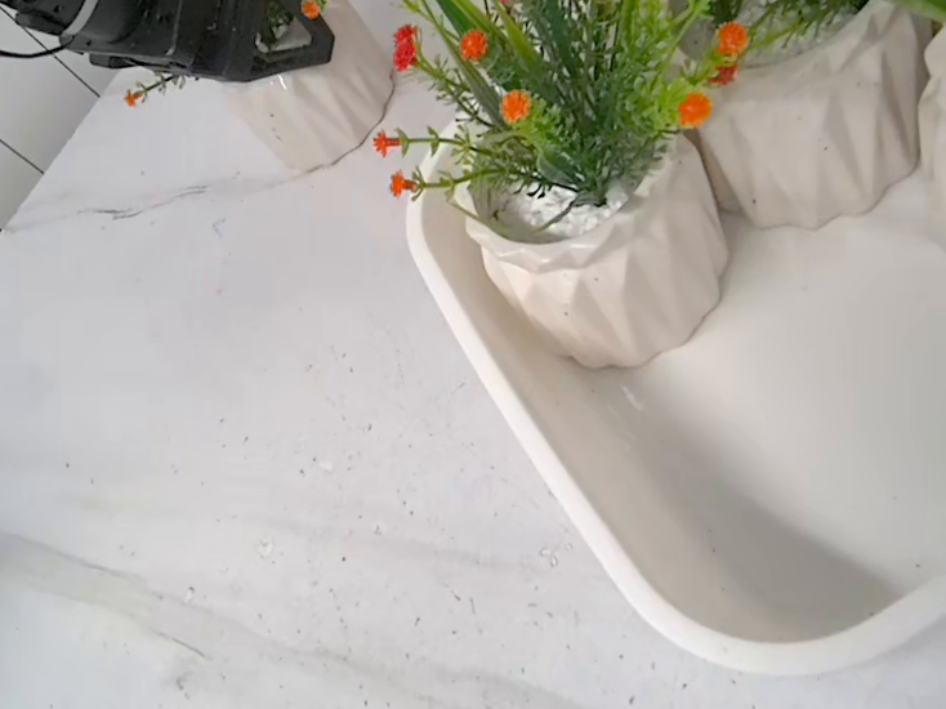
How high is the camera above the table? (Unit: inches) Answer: about 12.5 inches
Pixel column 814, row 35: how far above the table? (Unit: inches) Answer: about 3.4 inches
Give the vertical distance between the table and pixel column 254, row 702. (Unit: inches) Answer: about 0.0 inches
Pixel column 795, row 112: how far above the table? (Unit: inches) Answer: about 2.6 inches
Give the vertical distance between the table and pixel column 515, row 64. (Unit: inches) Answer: about 5.3 inches
